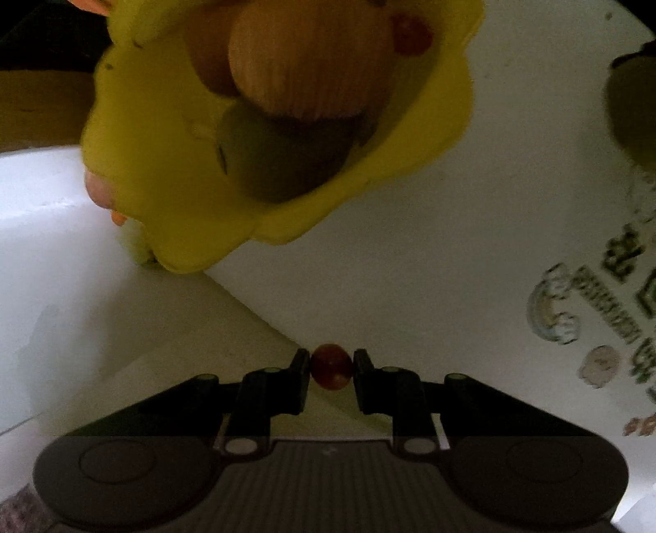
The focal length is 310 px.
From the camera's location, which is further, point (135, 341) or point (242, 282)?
point (242, 282)

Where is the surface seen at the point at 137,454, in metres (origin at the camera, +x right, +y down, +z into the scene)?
(-0.042, 0.037, 0.048)

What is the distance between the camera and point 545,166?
128 millimetres

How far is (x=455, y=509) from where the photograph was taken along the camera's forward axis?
3.8cm

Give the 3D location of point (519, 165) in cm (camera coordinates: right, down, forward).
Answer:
(10.5, -6.5, 13.5)

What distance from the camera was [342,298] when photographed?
0.198 metres

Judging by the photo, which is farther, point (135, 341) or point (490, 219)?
point (135, 341)

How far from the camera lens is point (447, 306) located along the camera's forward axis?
0.174 metres

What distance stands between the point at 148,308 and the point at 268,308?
99 millimetres

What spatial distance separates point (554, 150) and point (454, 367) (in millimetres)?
149

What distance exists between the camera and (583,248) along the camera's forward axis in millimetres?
131

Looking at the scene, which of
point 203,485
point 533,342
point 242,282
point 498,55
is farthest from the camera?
point 242,282

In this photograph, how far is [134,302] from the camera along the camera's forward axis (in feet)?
0.674

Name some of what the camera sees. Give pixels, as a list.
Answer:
- kiwi (283,160)
- pale ribbed round fruit (308,61)
- small red fruit (412,35)

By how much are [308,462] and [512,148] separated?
0.172 meters

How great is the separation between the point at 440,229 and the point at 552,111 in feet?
0.339

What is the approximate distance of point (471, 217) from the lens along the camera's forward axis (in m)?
0.154

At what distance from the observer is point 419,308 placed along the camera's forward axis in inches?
7.12
